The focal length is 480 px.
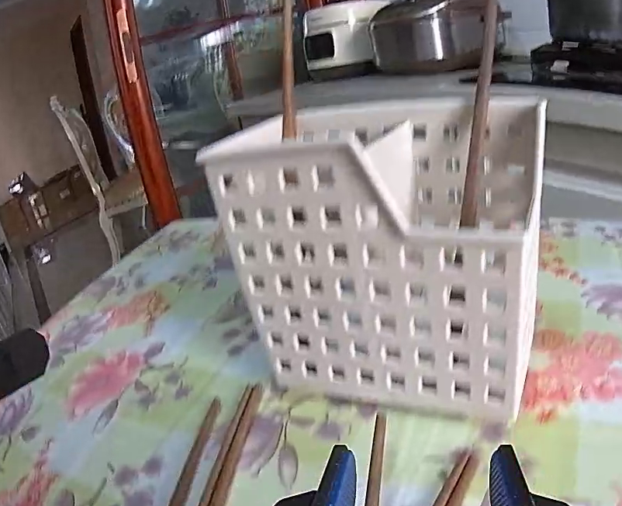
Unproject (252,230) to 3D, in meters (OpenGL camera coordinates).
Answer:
(-0.028, 0.011, -0.229)

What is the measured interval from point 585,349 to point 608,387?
3.7 centimetres

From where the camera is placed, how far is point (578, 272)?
33.1 centimetres

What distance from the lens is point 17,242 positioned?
420.3cm

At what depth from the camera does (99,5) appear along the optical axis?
161.90 inches

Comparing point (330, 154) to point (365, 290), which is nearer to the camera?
point (330, 154)

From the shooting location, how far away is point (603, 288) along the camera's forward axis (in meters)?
0.306

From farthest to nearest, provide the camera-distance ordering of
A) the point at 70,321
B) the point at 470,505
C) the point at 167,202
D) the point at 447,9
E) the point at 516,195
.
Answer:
the point at 167,202
the point at 447,9
the point at 70,321
the point at 516,195
the point at 470,505

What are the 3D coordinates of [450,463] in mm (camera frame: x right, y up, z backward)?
(65, -100, -204)

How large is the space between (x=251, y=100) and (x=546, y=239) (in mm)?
1076

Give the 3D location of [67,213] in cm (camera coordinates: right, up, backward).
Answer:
(-286.0, 56.8, -509.4)

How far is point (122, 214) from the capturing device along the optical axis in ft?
8.826

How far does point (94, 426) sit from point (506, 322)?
277mm

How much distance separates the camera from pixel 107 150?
4.475 meters

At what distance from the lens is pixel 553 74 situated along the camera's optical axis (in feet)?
2.510

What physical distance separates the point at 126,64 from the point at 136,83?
70 mm

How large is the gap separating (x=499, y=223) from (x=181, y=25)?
143.0cm

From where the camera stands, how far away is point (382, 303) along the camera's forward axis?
0.697ft

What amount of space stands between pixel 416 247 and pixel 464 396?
0.083 meters

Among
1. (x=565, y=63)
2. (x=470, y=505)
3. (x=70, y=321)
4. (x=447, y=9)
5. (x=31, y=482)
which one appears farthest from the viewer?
(x=447, y=9)

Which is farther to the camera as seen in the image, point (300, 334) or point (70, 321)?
point (70, 321)

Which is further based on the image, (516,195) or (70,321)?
(70,321)

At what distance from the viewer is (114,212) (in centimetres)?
248.1
